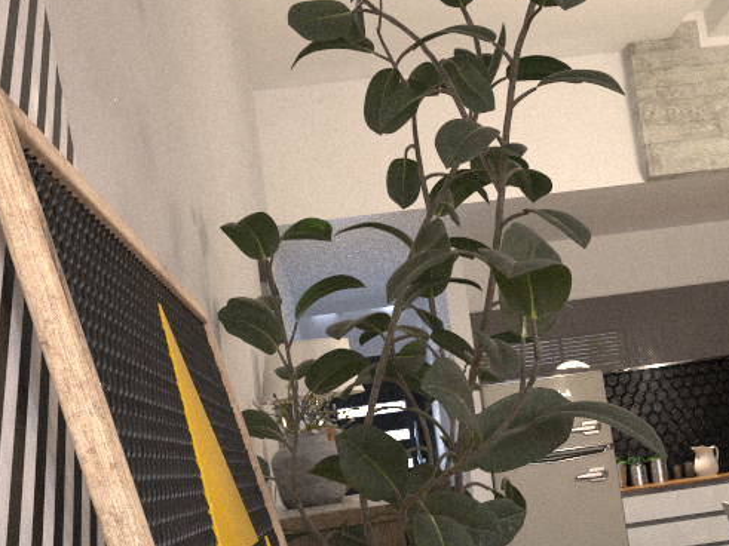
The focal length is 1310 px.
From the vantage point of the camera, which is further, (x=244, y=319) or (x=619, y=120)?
(x=619, y=120)

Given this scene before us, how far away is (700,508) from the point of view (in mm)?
8752

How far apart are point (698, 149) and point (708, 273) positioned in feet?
7.19

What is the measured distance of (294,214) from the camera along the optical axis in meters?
7.73

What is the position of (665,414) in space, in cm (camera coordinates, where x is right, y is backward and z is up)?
(219, -944, -103)

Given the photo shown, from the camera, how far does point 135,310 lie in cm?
152

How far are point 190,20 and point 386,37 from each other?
335cm

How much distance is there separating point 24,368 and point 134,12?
167cm

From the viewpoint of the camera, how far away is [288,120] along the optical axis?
7.82m

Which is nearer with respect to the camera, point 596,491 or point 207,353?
point 207,353

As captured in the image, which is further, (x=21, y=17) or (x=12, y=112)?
(x=21, y=17)

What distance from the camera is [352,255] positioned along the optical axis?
9147 mm

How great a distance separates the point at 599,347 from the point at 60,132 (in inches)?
315

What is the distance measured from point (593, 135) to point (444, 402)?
6.13m

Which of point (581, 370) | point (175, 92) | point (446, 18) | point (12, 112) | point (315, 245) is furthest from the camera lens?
point (581, 370)

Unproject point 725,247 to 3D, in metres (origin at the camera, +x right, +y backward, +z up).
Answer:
(2.69, -9.64, 0.19)

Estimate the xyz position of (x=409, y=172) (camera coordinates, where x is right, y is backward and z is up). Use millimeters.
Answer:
(104, -3044, 232)

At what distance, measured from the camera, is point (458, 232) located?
28.6ft

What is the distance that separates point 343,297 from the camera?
37.0ft

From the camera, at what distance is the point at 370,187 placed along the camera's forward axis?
7757mm

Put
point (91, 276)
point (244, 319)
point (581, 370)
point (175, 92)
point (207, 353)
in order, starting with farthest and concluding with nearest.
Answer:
point (581, 370), point (244, 319), point (175, 92), point (207, 353), point (91, 276)

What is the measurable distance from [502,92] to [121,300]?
6610 millimetres

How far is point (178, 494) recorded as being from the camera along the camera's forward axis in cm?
136
